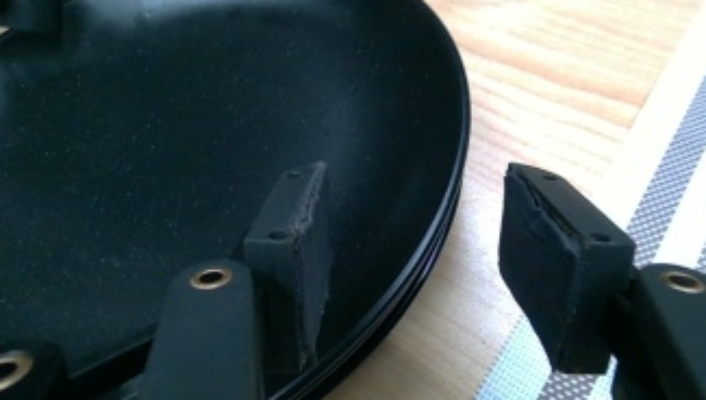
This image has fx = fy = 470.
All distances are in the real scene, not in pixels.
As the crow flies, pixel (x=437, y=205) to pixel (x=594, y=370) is 54 millimetres.
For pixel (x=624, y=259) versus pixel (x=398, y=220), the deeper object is pixel (x=398, y=220).
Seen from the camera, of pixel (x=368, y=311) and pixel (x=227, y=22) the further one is pixel (x=227, y=22).
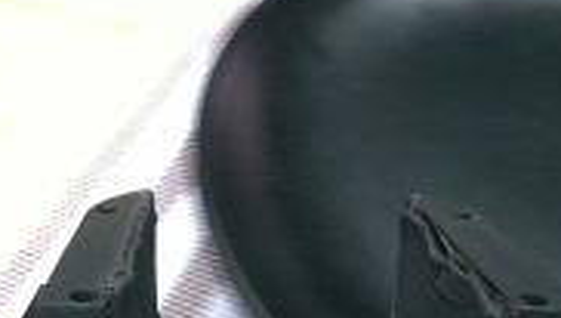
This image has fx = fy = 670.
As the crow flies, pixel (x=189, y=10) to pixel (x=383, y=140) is 102 millimetres.
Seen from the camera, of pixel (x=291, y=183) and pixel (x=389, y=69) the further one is pixel (x=389, y=69).
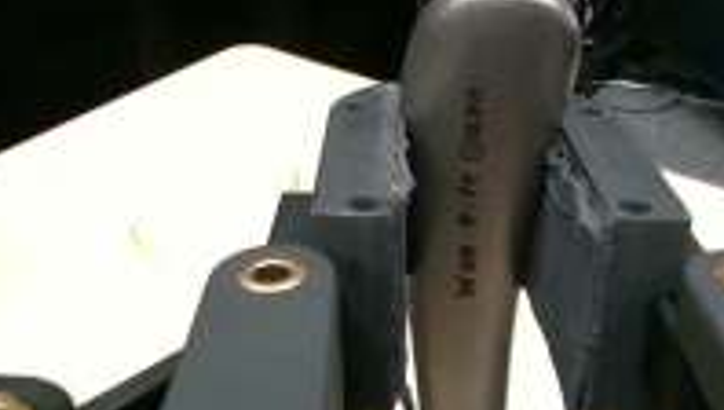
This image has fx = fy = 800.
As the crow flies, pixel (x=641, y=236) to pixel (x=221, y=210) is 443 millimetres.
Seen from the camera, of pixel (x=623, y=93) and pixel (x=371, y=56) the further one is pixel (x=623, y=93).
